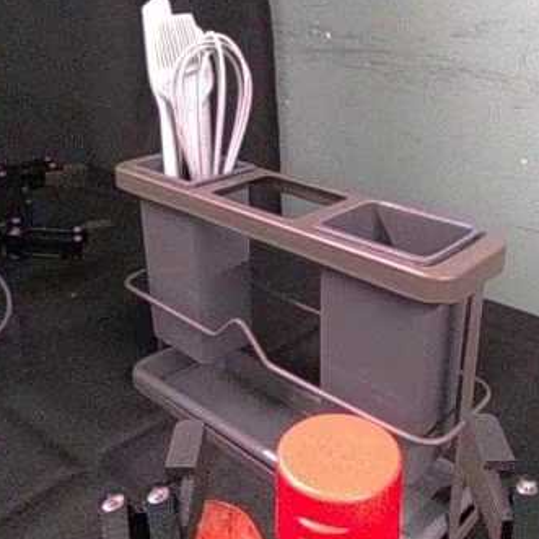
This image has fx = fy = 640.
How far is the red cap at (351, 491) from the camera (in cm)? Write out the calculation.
Real size ≈ 2.8 cm
Edges: (276, 491), (403, 491)
Apparent size = 403 - 276 = 127 px
Depth = focal length × real size / apparent size = 640 × 2.8 / 127 = 14.1 cm
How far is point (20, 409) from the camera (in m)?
0.430
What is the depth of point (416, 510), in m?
0.329
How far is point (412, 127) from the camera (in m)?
0.912
